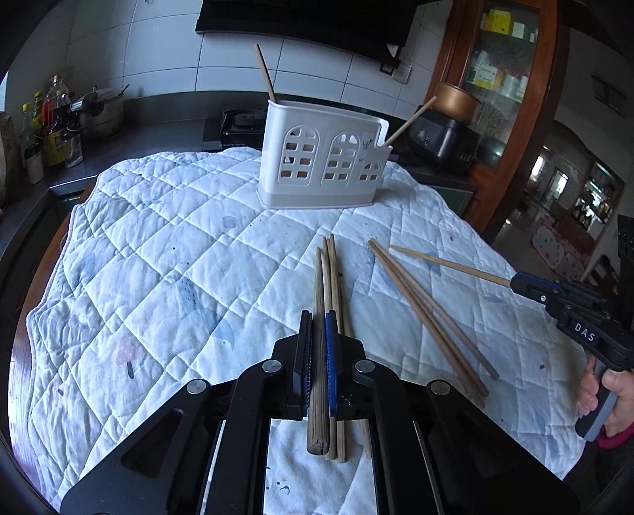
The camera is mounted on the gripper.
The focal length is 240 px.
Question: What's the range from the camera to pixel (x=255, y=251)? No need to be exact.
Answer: It's 26 centimeters away.

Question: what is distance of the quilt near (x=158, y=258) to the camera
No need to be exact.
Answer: It's about 22 centimeters away.

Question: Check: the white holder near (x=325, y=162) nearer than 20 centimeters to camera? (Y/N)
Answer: N.

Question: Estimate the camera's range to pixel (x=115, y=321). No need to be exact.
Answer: 15 centimeters.

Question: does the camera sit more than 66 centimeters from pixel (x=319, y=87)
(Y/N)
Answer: Y.

